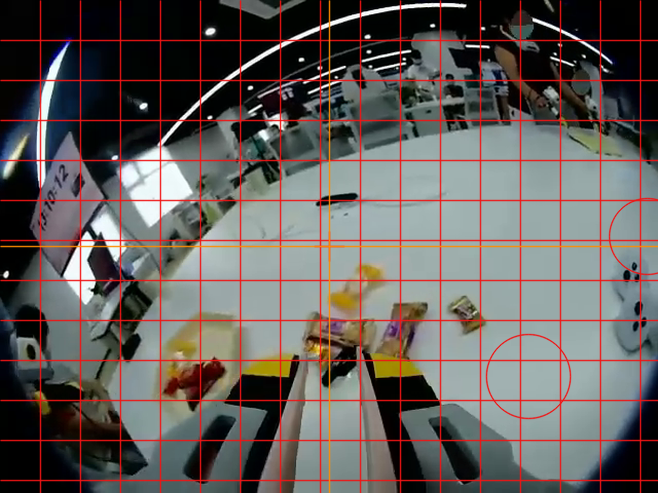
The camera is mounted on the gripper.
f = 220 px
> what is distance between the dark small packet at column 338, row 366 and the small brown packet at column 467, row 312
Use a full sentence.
The direct distance between the dark small packet at column 338, row 366 and the small brown packet at column 467, row 312 works out to 144 mm.
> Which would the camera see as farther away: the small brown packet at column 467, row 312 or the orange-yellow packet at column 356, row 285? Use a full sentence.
Seen from the camera, of the small brown packet at column 467, row 312 and the orange-yellow packet at column 356, row 285 the further one is the orange-yellow packet.
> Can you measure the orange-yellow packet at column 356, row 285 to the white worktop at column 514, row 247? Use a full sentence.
Measured point to point, the orange-yellow packet at column 356, row 285 and the white worktop at column 514, row 247 are 230 mm apart.
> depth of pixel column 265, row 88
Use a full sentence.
As far as I can tell, pixel column 265, row 88 is 4495 mm from the camera.
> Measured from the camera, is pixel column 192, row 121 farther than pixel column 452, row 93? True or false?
True.
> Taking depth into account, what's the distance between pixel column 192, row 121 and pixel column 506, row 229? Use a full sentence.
The real-world distance between pixel column 192, row 121 and pixel column 506, row 229 is approximately 6402 mm.
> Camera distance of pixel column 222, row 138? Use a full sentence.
Along the camera's viewing axis, pixel column 222, row 138 is 5156 mm out.
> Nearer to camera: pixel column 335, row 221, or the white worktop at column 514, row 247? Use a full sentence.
Measured from the camera, the closer of pixel column 335, row 221 and the white worktop at column 514, row 247 is the white worktop at column 514, row 247.
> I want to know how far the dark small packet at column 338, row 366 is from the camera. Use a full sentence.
The picture puts the dark small packet at column 338, row 366 at a depth of 202 mm.
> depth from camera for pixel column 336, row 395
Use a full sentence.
The range from the camera to pixel column 336, row 395 is 184 mm.
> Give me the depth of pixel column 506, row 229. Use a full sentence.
Along the camera's viewing axis, pixel column 506, row 229 is 248 mm out.
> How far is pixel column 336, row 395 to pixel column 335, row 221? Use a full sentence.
As the crow flies, pixel column 336, row 395 to pixel column 335, row 221 is 349 mm.
